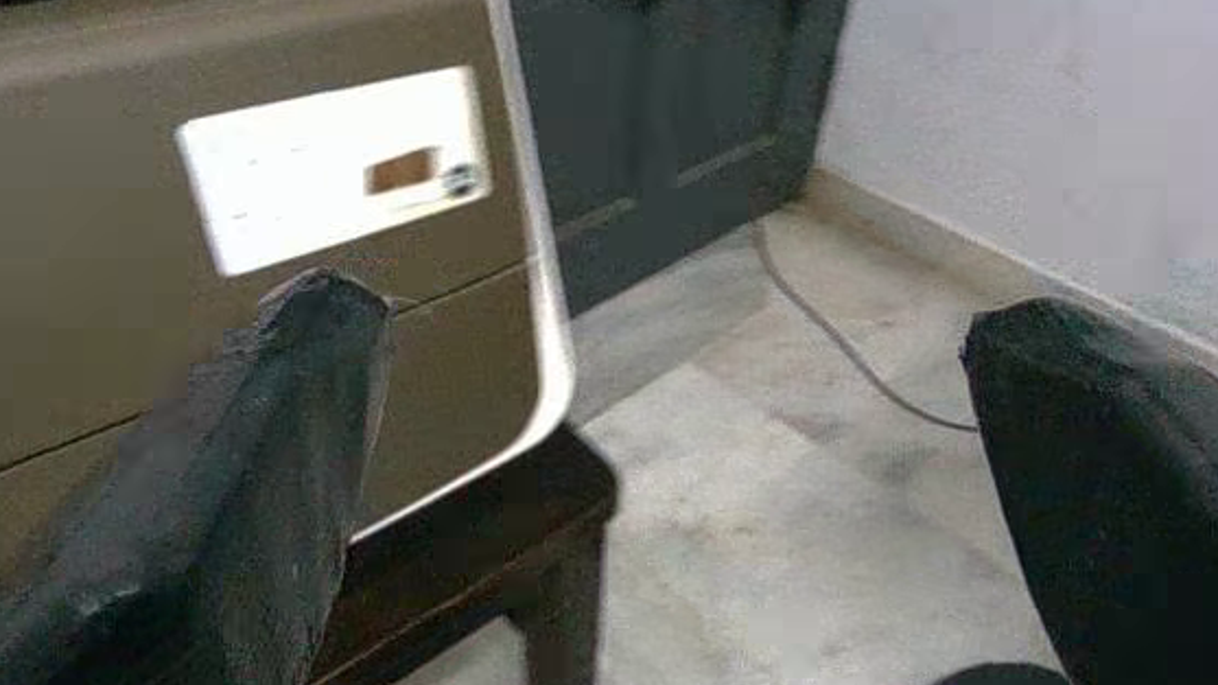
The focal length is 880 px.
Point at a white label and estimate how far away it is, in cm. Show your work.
Location: (280, 171)
Endpoints: (198, 201), (482, 137)
Size in the image = √((482 - 198)² + (201 - 137)²) = 291 px
Actual size ≈ 10.2 cm
Distance from the camera = focal length · actual size / size in the image = 880 · 10.2 / 291 = 30.8 cm
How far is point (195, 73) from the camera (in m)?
0.265
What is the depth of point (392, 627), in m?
0.432
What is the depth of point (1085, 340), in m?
0.084
